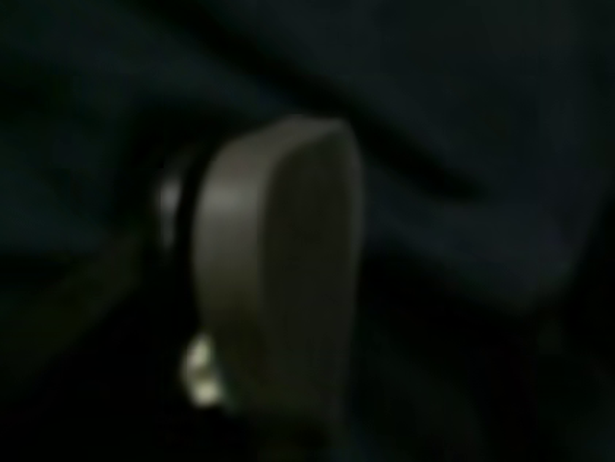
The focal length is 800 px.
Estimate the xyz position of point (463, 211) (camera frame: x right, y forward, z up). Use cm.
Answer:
(4.4, 22.6, 0.6)

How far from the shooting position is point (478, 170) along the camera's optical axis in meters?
0.231

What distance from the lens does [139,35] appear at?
0.220m

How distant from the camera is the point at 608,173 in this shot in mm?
242

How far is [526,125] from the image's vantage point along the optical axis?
24.1cm

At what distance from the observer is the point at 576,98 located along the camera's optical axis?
0.247m

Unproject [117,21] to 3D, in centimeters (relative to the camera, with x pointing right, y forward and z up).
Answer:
(-4.4, 21.9, 5.2)

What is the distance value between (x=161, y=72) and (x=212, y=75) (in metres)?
0.012

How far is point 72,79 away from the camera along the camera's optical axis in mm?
212

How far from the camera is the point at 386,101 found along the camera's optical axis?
228mm

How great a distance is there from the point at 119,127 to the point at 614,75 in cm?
15.3

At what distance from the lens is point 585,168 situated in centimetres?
24.1

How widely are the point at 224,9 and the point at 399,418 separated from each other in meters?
0.116

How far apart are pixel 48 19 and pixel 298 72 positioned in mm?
58

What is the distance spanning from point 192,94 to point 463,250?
80 mm

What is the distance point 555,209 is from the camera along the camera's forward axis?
23.3 cm

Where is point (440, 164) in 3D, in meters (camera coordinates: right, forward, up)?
(0.038, 0.228, 0.019)
